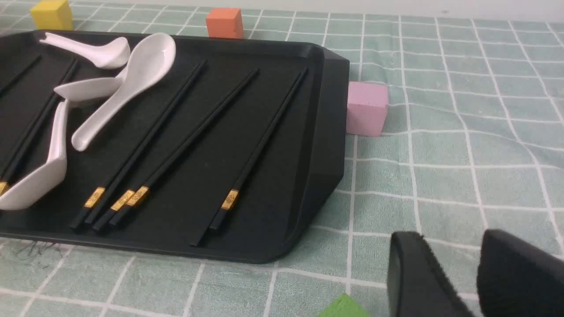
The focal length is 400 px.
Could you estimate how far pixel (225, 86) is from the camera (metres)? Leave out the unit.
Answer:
0.438
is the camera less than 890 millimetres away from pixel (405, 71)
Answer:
yes
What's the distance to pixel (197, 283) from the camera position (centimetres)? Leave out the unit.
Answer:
26.4
